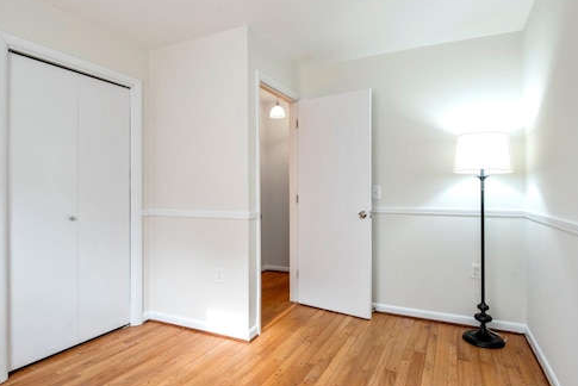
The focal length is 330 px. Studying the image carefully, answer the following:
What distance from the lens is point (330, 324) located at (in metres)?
2.84

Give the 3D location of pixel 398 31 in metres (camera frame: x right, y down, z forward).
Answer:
(0.88, -1.29, 2.70)

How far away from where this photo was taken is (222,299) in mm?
2662

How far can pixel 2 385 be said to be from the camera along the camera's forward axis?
195 centimetres

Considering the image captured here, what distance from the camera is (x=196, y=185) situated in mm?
2789

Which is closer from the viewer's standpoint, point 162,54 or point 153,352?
point 153,352

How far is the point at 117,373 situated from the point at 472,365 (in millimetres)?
2274

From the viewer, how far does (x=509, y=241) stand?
266 centimetres

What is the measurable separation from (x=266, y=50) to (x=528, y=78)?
2022mm

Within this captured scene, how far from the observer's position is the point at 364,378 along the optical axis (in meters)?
2.00

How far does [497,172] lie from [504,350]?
1.28m

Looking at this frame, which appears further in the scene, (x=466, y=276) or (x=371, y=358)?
(x=466, y=276)

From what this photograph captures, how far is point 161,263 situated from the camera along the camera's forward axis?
2937 millimetres

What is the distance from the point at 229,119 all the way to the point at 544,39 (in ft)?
7.01

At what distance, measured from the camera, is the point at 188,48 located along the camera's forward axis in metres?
2.82

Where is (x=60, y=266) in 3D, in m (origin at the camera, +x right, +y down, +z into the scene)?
(-1.61, 0.52, 2.34)

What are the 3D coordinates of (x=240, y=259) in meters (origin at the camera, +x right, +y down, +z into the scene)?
(-0.38, 0.52, 2.60)

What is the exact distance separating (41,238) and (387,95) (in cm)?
295

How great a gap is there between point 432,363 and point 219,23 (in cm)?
284

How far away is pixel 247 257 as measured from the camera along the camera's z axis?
2.57m

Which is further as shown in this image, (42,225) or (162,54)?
(162,54)
